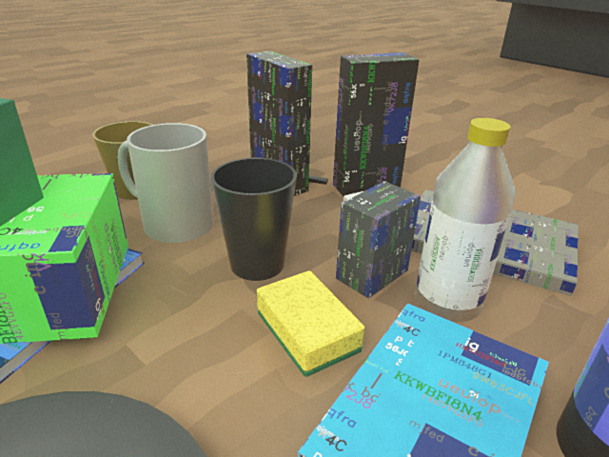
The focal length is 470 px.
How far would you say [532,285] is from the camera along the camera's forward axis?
49.0 centimetres

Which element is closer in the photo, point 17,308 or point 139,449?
point 139,449

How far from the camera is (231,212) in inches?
17.21

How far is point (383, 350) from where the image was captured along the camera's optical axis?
372mm

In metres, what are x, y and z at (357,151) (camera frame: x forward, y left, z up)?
(0.615, -0.069, 0.100)

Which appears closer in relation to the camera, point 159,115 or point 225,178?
point 225,178

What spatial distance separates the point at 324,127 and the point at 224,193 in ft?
1.618

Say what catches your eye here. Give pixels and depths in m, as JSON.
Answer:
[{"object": "sponge", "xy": [309, 323], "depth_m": 0.391}, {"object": "box", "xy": [281, 111], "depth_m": 0.585}, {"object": "bottle", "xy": [466, 226], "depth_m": 0.387}]

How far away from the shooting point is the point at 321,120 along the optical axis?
912mm

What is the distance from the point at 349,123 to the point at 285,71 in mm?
102

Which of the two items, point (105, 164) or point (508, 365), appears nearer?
point (508, 365)

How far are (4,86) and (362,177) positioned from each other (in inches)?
35.54

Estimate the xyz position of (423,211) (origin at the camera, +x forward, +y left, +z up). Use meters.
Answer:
(0.582, -0.148, 0.021)

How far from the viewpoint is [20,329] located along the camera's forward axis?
0.380 m

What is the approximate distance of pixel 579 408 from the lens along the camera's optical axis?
1.024ft

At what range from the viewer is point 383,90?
1.906 feet

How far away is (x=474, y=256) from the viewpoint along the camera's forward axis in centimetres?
40.1

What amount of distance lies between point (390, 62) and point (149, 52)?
1.040 m
